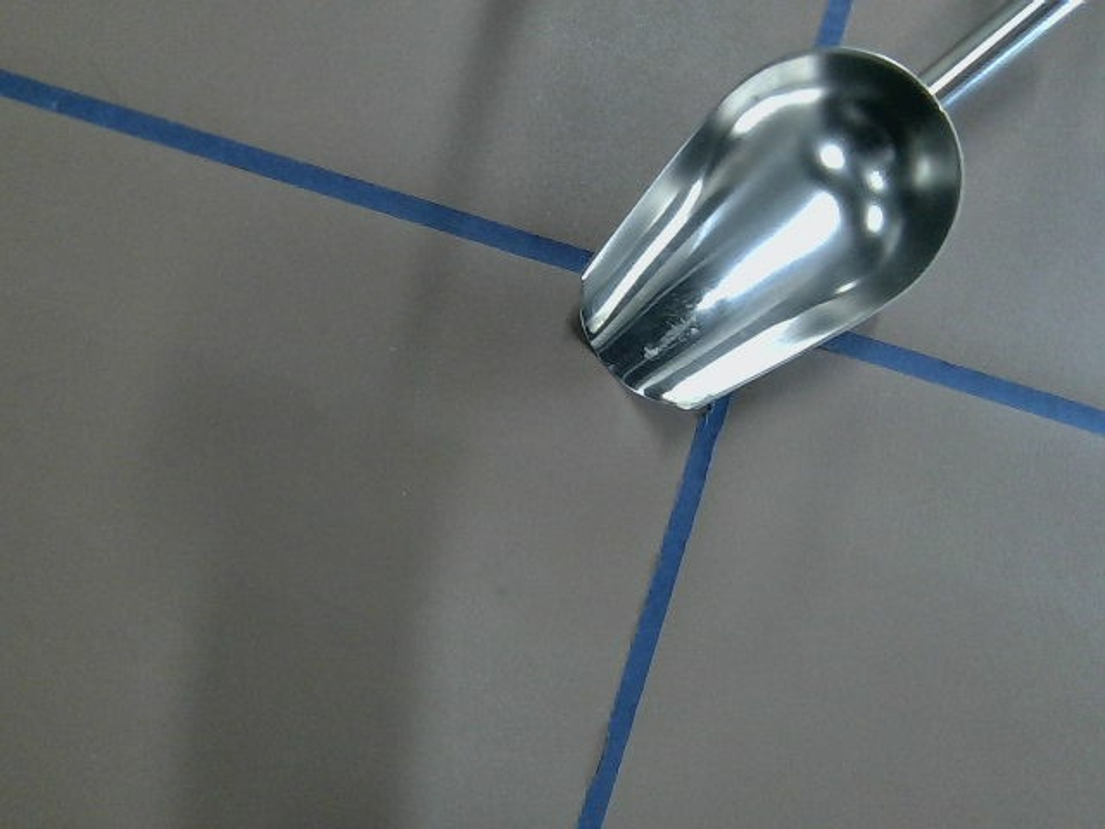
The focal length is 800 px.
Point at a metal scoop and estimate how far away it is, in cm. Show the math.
Position in the image: (807, 202)
Endpoints: (736, 90), (930, 259)
Span in pixels = √((930 − 736)² + (259 − 90)²) = 257 px
Actual span ≈ 9.6 cm
Distance from the camera = focal length × actual span ÷ span in pixels = 800 × 9.6 ÷ 257 = 29.9 cm
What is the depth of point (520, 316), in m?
0.328
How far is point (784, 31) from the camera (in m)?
0.330
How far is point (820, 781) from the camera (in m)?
0.340
